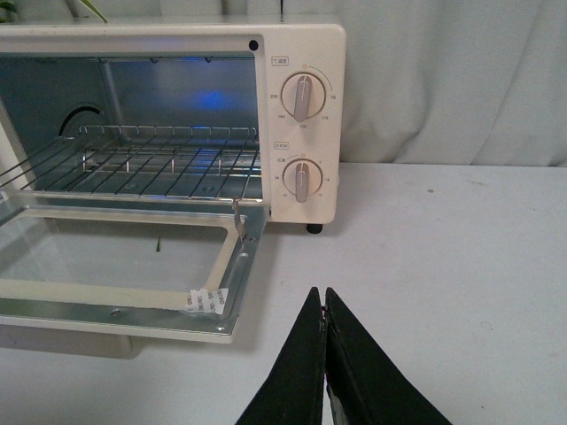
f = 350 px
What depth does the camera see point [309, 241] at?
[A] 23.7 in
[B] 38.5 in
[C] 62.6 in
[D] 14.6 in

[D] 14.6 in

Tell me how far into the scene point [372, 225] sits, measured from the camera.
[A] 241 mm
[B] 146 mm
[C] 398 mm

[C] 398 mm

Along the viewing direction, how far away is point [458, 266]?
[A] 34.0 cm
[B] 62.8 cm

[A] 34.0 cm

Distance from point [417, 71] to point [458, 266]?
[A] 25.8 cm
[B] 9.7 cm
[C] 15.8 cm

[A] 25.8 cm

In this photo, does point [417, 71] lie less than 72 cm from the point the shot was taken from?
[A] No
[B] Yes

[B] Yes

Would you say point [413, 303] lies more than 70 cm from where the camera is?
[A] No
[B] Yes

[A] No

